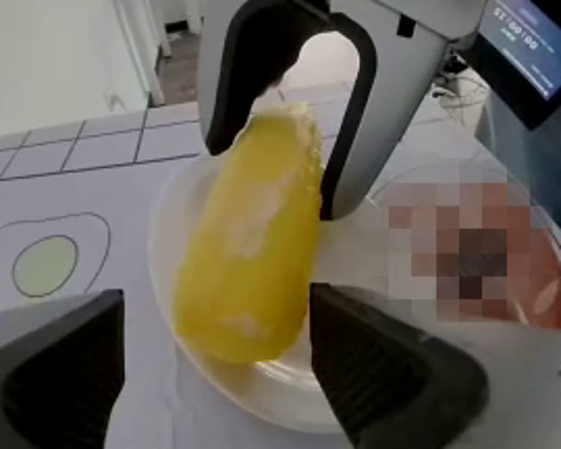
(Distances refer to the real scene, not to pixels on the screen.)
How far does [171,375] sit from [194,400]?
0.051 feet

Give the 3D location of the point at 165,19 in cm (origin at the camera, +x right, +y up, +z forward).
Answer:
(-84.0, 154.0, 191.5)

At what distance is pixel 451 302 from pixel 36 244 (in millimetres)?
249

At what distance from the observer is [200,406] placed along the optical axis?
0.131 meters

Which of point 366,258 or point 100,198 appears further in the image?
point 100,198

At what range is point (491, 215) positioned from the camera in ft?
0.624

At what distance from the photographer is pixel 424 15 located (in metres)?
0.093

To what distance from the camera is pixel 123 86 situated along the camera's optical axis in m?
1.023

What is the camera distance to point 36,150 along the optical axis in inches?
9.23

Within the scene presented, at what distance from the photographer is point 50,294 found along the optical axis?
154 mm

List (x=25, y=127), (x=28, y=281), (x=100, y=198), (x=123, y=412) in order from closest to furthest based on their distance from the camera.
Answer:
1. (x=123, y=412)
2. (x=28, y=281)
3. (x=100, y=198)
4. (x=25, y=127)

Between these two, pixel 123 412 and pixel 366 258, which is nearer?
pixel 123 412

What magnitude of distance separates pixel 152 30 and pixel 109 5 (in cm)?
65.6

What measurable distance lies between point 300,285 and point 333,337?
40 mm

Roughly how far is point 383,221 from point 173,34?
2482 millimetres

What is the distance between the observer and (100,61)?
818mm

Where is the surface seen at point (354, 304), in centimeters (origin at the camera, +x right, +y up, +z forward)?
(1.9, -2.1, 8.5)

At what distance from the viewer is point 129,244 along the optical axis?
18.1 centimetres

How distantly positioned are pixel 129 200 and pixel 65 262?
6.1 cm

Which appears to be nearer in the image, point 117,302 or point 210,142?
point 117,302

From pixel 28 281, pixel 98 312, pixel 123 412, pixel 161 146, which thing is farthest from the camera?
pixel 161 146

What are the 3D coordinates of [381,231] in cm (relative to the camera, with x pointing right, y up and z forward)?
(5.8, -0.5, 18.6)

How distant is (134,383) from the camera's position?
0.438ft
